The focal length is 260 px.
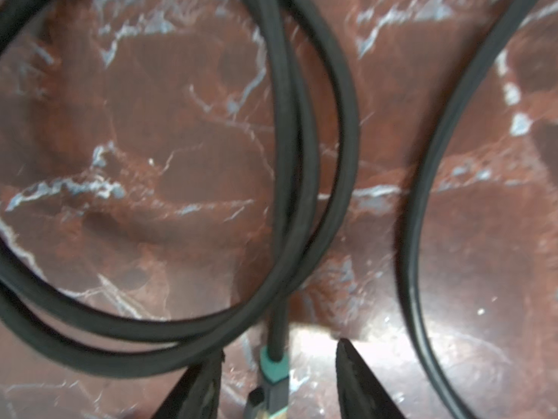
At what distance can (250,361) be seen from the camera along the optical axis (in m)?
0.11

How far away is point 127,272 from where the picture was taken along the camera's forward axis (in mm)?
108

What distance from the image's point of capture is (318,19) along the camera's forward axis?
0.257ft

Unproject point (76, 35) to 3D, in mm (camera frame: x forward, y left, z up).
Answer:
(92, 73, 59)

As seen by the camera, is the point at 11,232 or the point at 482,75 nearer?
the point at 482,75

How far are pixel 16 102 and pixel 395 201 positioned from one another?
0.487 ft

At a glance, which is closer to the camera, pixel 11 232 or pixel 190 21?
pixel 190 21

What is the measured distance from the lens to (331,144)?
0.09 m

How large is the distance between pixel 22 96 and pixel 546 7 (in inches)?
7.11

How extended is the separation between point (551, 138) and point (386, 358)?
9.1cm

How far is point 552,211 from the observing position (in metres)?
0.09

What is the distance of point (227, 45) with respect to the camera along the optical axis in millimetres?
87

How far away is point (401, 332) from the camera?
100 millimetres

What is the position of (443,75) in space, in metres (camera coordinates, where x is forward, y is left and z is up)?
(0.082, -0.053, 0.040)

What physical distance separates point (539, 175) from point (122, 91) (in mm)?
147

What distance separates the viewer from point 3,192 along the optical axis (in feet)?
0.35
